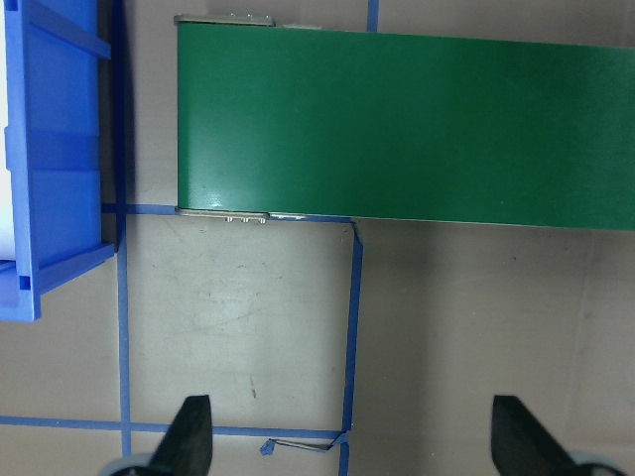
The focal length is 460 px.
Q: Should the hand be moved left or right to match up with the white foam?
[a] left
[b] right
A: a
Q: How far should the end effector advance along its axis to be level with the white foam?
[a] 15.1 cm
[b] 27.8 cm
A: b
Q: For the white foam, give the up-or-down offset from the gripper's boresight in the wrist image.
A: 1.6 cm up
